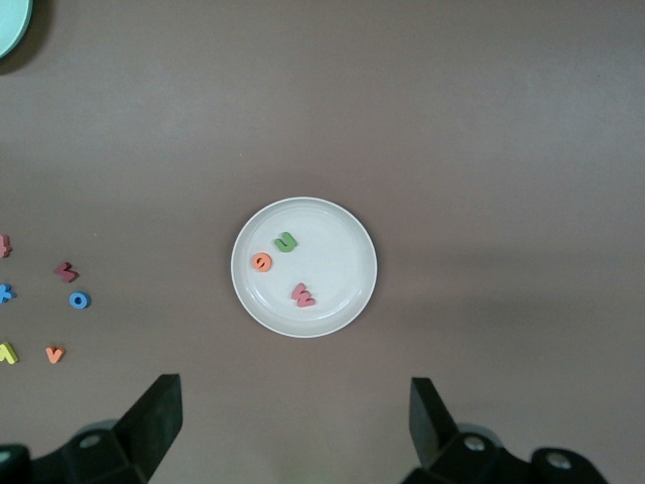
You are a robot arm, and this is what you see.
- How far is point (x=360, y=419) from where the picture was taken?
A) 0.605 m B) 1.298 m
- A
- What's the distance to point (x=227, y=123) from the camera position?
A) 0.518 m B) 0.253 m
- A
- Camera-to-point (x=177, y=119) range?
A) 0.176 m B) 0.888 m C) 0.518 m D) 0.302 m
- C
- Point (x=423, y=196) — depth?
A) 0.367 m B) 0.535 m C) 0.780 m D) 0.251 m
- B
